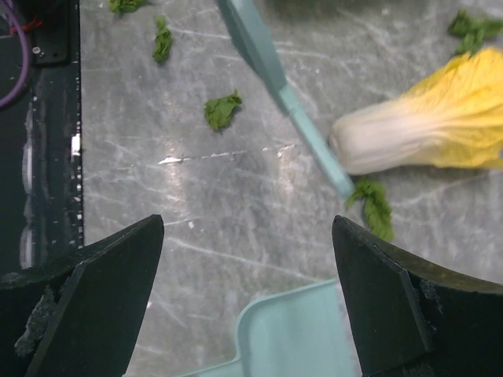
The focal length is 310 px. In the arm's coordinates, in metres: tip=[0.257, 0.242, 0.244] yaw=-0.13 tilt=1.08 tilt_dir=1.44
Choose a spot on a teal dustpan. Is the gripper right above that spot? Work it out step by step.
Teal dustpan: at (291, 334)
Going straight down, the gripper lands at: (255, 240)
Gap right in the picture ≈ 0.041 m
Gap up in the picture ≈ -0.108 m
Picture right, in the arm's axes = (cos(yaw), sin(yaw)) = (cos(-0.13), sin(-0.13)) = (0.992, -0.130)
Picture up, in the arm's axes = (-sin(yaw), cos(yaw)) = (0.130, 0.992)
Move = gap right * picture right + gap up * picture up = 0.041 * (0.992, -0.130) + (-0.108) * (0.130, 0.992) = (0.027, -0.112) m
New position = tip + move = (0.257, 0.242) + (0.027, -0.112) = (0.284, 0.130) m
Distance to move = sqrt(0.027^2 + (-0.112)^2) = 0.115 m
Lined up (within 0.02 m)? 0.115 >= 0.02, so no
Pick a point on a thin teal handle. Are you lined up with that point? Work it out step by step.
Thin teal handle: at (301, 125)
Going straight down, the gripper lands at: (255, 240)
Gap right in the picture ≈ 0.032 m
Gap up in the picture ≈ 0.068 m
Picture right, in the arm's axes = (cos(yaw), sin(yaw)) = (cos(-0.13), sin(-0.13)) = (0.992, -0.130)
Picture up, in the arm's axes = (-sin(yaw), cos(yaw)) = (0.130, 0.992)
Move = gap right * picture right + gap up * picture up = 0.032 * (0.992, -0.130) + 0.068 * (0.130, 0.992) = (0.041, 0.063) m
New position = tip + move = (0.257, 0.242) + (0.041, 0.063) = (0.298, 0.305) m
Distance to move = sqrt(0.041^2 + 0.063^2) = 0.075 m
Lined up (within 0.02 m)? 0.075 >= 0.02, so no
